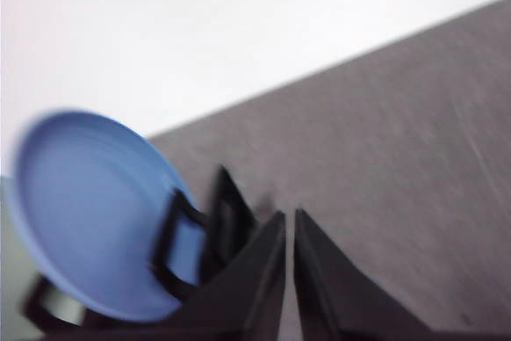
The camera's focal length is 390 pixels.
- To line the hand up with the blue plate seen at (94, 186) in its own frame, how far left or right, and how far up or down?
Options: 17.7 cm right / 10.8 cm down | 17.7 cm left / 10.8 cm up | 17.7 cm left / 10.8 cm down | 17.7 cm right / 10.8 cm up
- 17.7 cm left / 10.8 cm down
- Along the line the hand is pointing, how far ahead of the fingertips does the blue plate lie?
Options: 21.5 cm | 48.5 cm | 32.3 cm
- 21.5 cm
